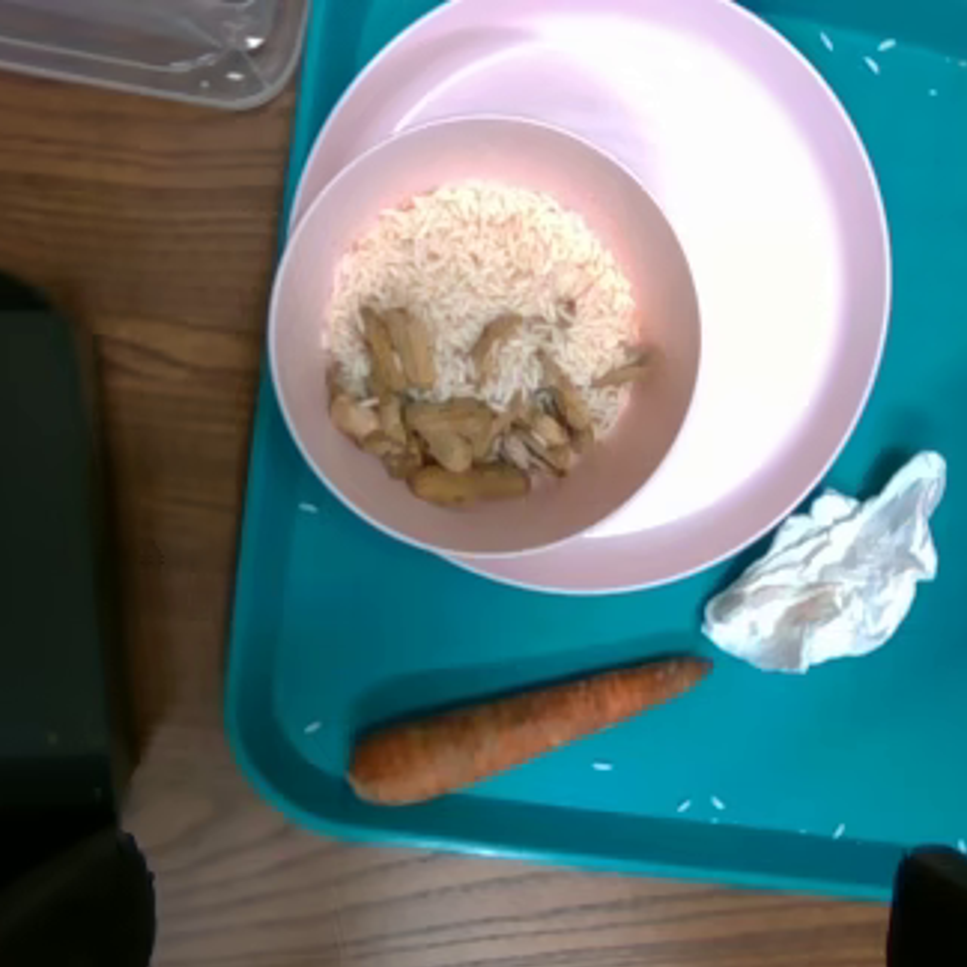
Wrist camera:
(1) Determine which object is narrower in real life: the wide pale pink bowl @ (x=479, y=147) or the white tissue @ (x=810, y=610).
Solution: the white tissue
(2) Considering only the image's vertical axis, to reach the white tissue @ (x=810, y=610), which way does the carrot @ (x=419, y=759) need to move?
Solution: up
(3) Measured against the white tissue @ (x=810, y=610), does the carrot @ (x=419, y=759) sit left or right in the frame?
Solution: left
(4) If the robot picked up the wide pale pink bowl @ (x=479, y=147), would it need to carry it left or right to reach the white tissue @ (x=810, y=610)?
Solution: right
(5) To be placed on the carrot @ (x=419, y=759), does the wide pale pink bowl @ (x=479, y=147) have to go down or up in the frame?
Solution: down
